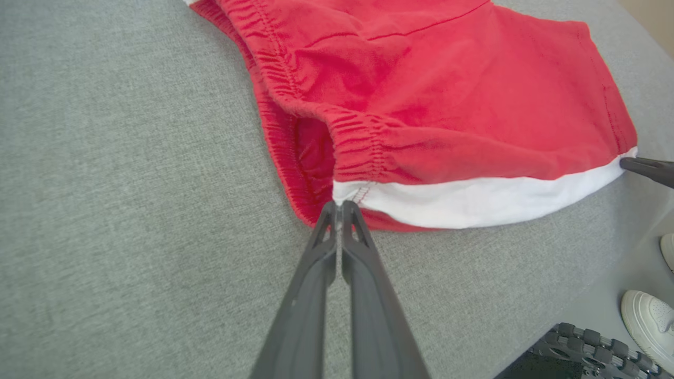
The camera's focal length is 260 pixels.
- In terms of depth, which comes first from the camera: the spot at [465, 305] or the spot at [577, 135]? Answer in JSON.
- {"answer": "spot at [465, 305]"}
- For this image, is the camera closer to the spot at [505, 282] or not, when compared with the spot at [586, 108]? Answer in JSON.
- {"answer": true}
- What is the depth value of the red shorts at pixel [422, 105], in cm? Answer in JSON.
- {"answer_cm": 15.2}
